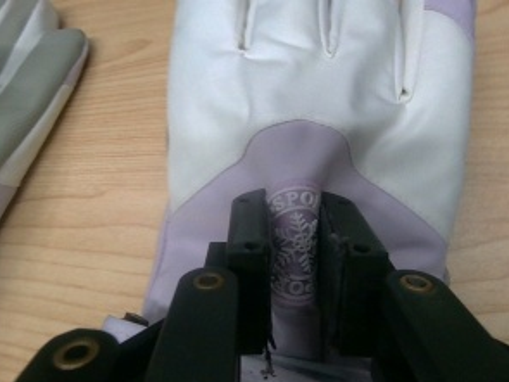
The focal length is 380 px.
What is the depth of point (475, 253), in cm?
12.9
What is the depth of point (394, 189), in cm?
10.3
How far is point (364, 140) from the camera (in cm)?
10.0
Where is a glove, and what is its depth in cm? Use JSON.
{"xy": [321, 90], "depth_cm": 9.8}
